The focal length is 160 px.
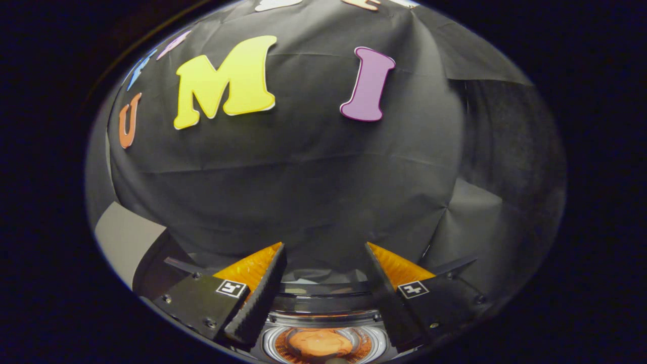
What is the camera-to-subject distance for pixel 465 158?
1.289 ft

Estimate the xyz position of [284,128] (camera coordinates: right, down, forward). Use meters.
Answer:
(-0.120, -0.176, 0.412)

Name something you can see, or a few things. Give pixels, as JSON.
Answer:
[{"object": "orange garment", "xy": [318, 344]}, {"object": "washing machine", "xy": [323, 308]}]

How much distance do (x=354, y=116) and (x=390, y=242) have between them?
582 mm

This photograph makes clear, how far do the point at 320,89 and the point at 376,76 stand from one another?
17.7 centimetres

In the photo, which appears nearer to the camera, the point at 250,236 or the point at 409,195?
the point at 409,195

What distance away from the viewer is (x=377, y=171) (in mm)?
523

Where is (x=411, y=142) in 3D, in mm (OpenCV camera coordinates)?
(261, -151, 450)

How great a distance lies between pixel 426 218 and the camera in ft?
1.657

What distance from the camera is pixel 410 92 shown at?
38.4 centimetres

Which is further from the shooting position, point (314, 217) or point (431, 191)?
point (314, 217)

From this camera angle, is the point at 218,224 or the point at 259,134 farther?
the point at 218,224

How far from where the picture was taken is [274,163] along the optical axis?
1.513ft

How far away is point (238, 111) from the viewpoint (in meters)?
0.353

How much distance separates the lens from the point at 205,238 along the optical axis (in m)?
0.571

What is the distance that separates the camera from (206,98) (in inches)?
11.81

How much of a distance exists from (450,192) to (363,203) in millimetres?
327

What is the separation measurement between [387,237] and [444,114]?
23.09 inches
